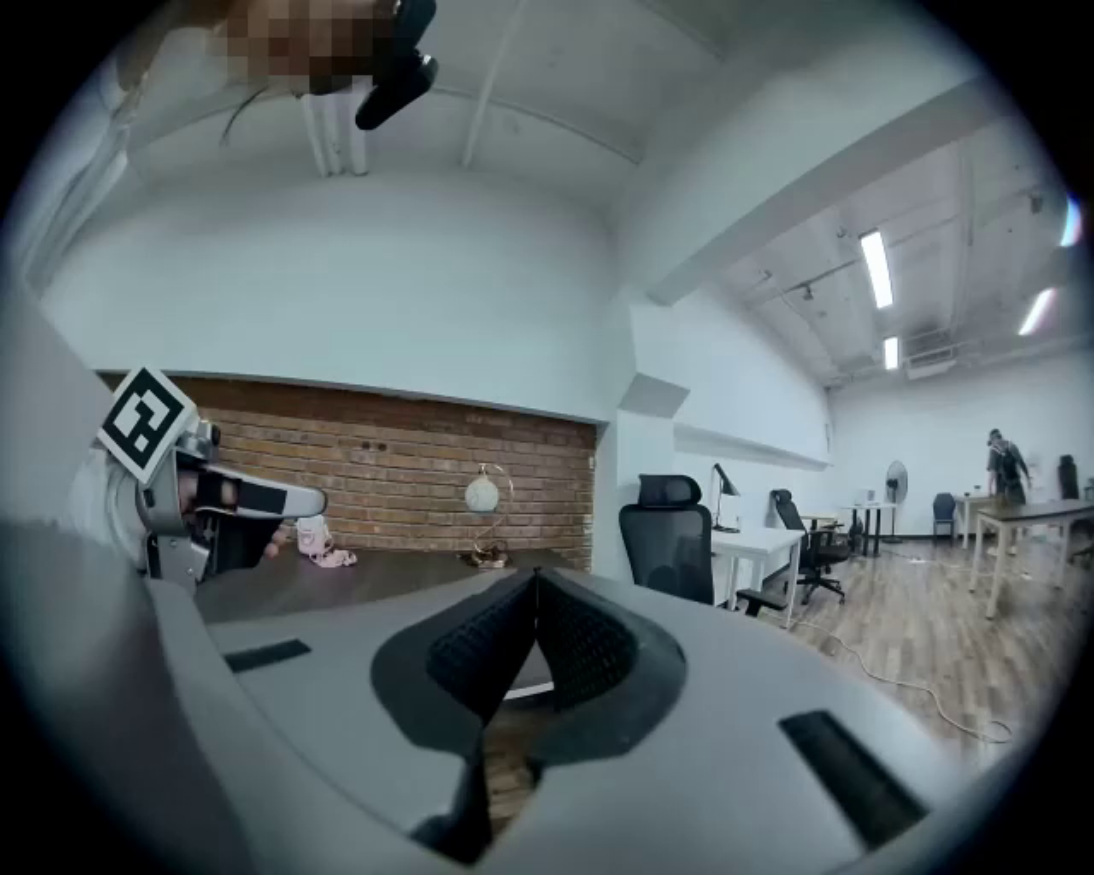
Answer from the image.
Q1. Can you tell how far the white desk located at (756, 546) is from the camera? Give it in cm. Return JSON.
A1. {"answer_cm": 114.4}

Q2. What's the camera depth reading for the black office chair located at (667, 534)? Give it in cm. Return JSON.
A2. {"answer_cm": 107.7}

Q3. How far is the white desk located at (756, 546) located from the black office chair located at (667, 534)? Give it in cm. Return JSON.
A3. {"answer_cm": 66.0}

